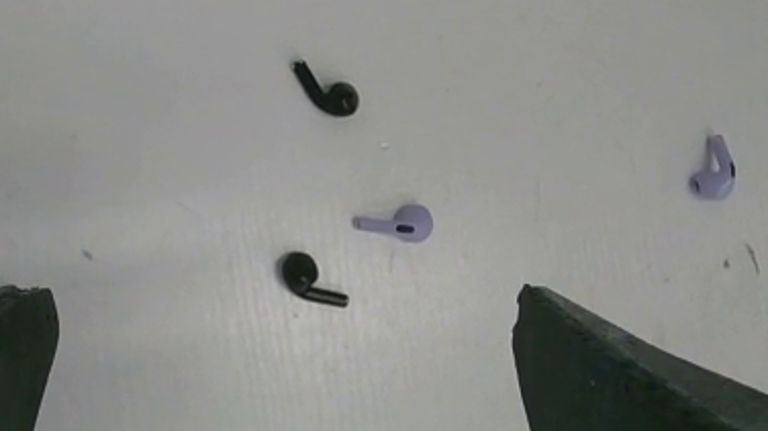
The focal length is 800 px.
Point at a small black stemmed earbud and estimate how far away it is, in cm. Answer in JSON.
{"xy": [338, 101], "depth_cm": 34.3}
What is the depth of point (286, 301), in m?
0.338
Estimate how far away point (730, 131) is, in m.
0.397
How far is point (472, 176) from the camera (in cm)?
36.2
